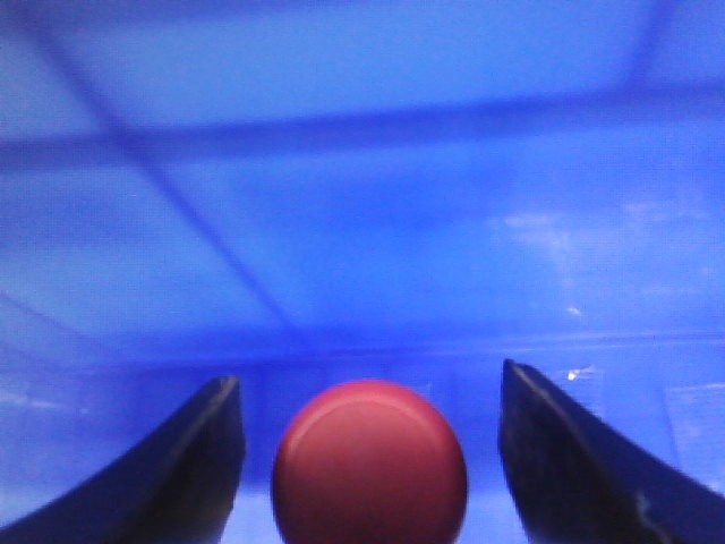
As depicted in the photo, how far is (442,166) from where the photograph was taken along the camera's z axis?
81 millimetres

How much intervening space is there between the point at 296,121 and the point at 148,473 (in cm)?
5.3

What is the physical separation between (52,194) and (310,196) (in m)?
0.04

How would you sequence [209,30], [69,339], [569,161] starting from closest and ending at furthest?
[209,30]
[569,161]
[69,339]

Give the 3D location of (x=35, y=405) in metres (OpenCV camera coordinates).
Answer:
(-0.112, 0.049, 0.189)

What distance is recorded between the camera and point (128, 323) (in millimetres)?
138

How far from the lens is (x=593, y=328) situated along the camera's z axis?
6.08 inches

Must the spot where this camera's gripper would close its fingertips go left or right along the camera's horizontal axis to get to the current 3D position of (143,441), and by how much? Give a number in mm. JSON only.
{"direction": "left", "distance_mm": 36}

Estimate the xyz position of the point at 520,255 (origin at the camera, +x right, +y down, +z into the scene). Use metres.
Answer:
(0.030, -0.001, 0.110)

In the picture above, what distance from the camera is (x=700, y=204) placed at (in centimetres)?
9.4

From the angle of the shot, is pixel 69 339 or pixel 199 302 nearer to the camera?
pixel 199 302

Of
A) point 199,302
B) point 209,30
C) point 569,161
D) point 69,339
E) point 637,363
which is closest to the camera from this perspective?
point 209,30

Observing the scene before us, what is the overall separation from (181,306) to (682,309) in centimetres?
12.5

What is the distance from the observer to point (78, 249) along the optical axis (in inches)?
4.07

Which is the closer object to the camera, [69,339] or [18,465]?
[69,339]

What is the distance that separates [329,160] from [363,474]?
0.193 ft

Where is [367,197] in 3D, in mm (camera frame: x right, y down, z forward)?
(0, -10, 88)

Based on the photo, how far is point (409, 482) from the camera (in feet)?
0.34

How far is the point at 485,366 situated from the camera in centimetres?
17.3

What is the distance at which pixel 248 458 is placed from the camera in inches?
6.88

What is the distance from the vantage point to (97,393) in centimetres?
18.7

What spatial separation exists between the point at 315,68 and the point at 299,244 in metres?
0.04

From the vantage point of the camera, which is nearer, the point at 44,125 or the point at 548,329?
the point at 44,125

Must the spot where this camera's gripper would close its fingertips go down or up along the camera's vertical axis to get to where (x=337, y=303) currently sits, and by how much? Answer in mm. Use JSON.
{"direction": "up", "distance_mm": 22}

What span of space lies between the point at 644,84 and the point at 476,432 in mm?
127

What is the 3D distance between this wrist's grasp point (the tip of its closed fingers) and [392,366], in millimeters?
60

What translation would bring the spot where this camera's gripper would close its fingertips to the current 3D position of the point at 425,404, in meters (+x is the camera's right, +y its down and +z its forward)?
(0.011, -0.003, -0.004)
